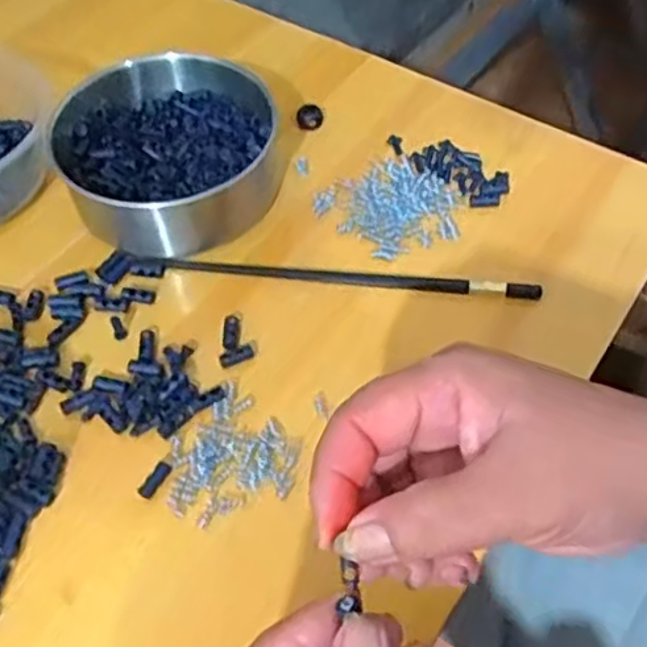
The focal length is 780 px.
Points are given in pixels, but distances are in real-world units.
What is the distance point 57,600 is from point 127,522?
4.3 cm

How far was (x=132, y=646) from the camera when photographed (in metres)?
0.34

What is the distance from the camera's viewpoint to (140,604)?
1.153ft

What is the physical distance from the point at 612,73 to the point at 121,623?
981mm

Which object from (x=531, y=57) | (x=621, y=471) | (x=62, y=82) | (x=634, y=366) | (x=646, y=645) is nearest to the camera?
(x=621, y=471)

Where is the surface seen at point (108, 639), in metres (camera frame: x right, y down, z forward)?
(-0.092, 0.136, 0.343)

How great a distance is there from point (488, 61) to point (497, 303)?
29.64 inches

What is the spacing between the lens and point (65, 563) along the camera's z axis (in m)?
0.36

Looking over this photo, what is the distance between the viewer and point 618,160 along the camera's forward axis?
49.2 centimetres

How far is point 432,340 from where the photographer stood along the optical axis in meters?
0.42

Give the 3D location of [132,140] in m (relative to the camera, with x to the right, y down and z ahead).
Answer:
(-0.119, -0.115, 0.491)

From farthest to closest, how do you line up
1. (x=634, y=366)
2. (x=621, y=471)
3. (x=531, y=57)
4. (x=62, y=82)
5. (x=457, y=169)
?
(x=531, y=57) → (x=634, y=366) → (x=62, y=82) → (x=457, y=169) → (x=621, y=471)

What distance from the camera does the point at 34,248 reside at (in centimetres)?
46.0

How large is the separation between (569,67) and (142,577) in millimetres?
941

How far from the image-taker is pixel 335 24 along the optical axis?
97.8cm

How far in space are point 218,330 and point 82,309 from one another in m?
0.08

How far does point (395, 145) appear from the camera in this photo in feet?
1.67

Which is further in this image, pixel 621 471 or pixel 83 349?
pixel 83 349

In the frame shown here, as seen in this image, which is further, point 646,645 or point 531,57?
point 531,57

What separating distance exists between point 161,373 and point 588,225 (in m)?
0.26

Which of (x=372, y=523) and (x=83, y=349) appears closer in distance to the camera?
(x=372, y=523)

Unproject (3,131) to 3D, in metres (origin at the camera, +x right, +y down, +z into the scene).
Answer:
(-0.204, -0.123, 0.505)

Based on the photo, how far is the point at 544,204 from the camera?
0.47 m
